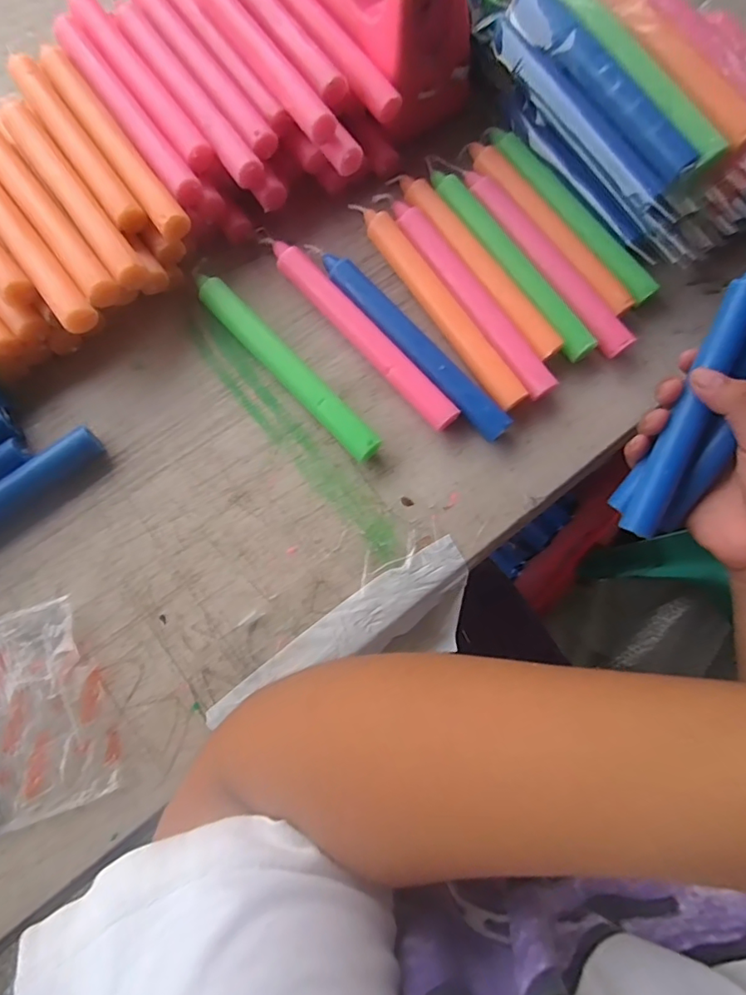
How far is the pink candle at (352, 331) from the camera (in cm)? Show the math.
Endpoints: (268, 238), (451, 424)
Physical span ≈ 17.1 cm
Span in the image = √((451 − 268)² + (424 − 238)²) = 261 px
Focal length ≈ 520 px
Depth = focal length × physical span / span in the image = 520 × 17.1 / 261 = 34.1 cm
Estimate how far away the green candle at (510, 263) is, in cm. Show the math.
Endpoints: (442, 171), (586, 355)
Physical span ≈ 15.9 cm
Span in the image = √((586 − 442)² + (355 − 171)²) = 234 px
Depth = focal length × physical span / span in the image = 520 × 15.9 / 234 = 35.3 cm
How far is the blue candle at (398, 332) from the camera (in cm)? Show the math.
Endpoints: (316, 248), (503, 435)
Physical span ≈ 17.2 cm
Span in the image = √((503 − 316)² + (435 − 248)²) = 264 px
Depth = focal length × physical span / span in the image = 520 × 17.2 / 264 = 33.9 cm
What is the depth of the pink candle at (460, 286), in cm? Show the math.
Endpoints: (382, 211), (533, 398)
Physical span ≈ 16.1 cm
Span in the image = √((533 − 382)² + (398 − 211)²) = 240 px
Depth = focal length × physical span / span in the image = 520 × 16.1 / 240 = 34.9 cm
